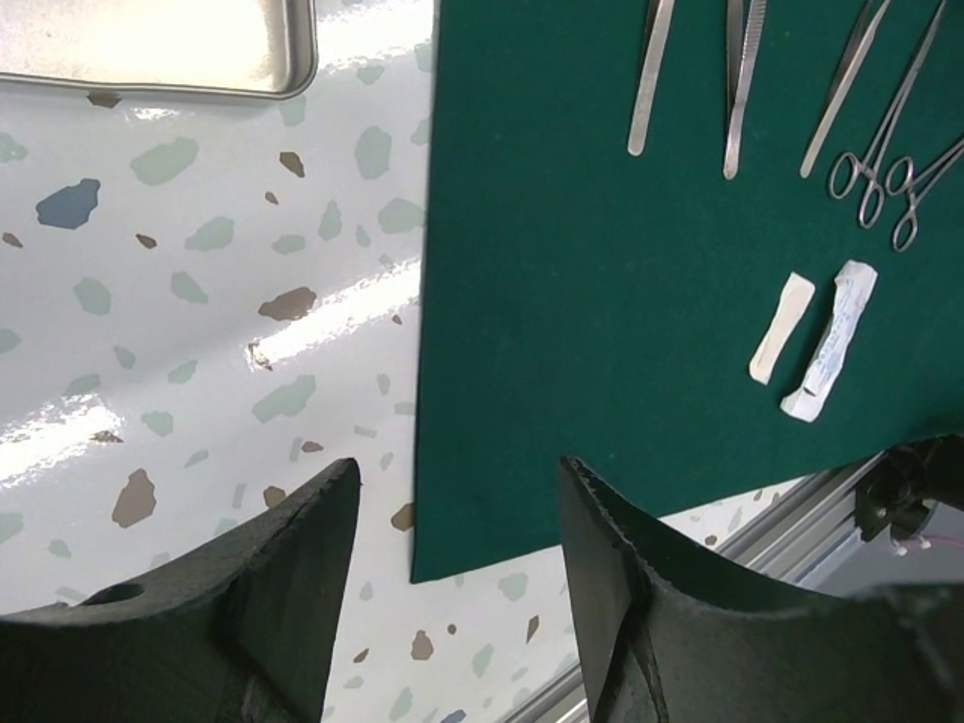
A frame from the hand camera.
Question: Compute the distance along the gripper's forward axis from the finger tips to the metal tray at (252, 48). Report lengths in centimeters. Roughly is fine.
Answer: 12 centimeters

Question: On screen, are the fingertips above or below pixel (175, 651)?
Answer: above

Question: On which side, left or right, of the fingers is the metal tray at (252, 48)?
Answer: left

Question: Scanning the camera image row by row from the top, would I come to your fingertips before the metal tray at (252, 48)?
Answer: no

